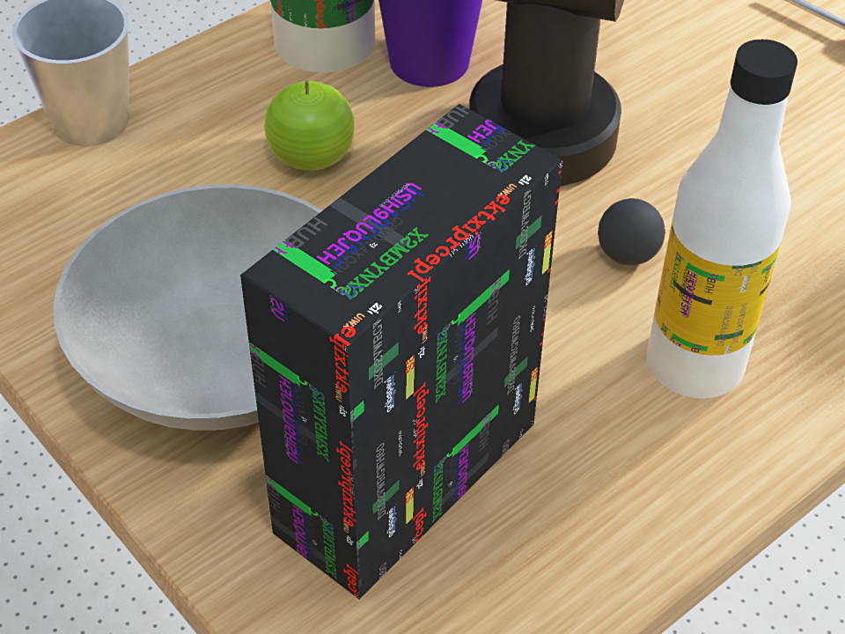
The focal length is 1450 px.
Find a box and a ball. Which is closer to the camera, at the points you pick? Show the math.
Box: at (401, 342), depth ≈ 65.2 cm
Ball: at (631, 232), depth ≈ 90.2 cm
Comparison: 65.2 < 90.2
Closer: box
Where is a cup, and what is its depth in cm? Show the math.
Location: (84, 84)
Edge pixels: (27, 73), (128, 73)
Apparent size = 128 - 27 = 101 px
Physical size ≈ 6.6 cm
Distance = focal length × physical size / apparent size = 1450 × 6.6 / 101 = 94.8 cm
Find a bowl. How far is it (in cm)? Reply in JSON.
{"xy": [173, 303], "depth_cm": 90.0}
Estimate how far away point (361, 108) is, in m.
1.033
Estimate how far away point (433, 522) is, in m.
0.798
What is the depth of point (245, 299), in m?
0.650
